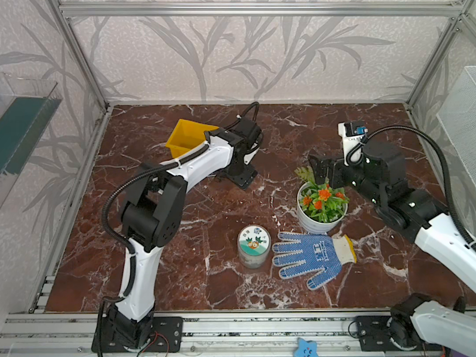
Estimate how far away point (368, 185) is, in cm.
62.4
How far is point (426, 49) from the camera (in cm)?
110.9
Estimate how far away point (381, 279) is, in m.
0.839
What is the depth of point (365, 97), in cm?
128.1
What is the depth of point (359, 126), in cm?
65.9
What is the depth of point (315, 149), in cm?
110.4
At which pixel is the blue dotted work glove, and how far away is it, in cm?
(306, 254), 87.4 cm
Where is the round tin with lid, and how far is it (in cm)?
(254, 240), 81.1 cm
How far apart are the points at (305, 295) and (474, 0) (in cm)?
94.4
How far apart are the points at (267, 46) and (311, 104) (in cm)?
29.4
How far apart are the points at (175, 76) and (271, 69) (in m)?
0.351
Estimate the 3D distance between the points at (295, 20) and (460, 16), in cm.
48.6
